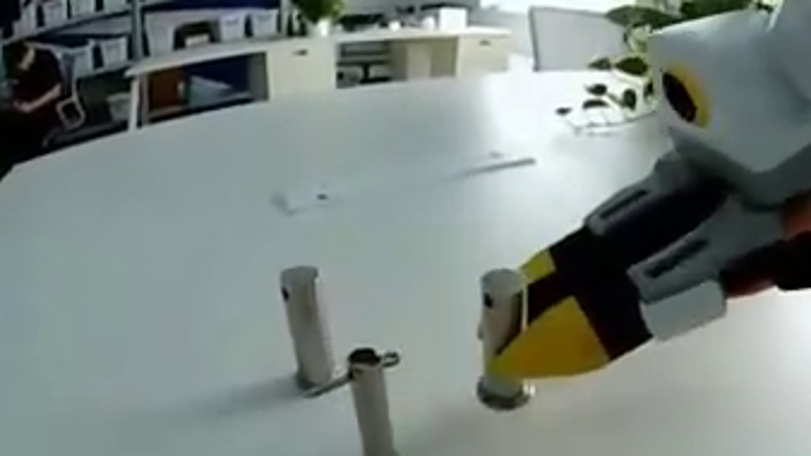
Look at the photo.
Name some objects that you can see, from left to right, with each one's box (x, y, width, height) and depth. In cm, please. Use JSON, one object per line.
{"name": "white storage bin", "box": [96, 36, 34, 34], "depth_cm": 362.7}
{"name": "white storage bin", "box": [146, 17, 29, 38], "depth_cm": 381.4}
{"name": "white storage bin", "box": [216, 12, 31, 31], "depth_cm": 410.1}
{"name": "white mesh chair", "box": [530, 7, 99, 65], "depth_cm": 162.5}

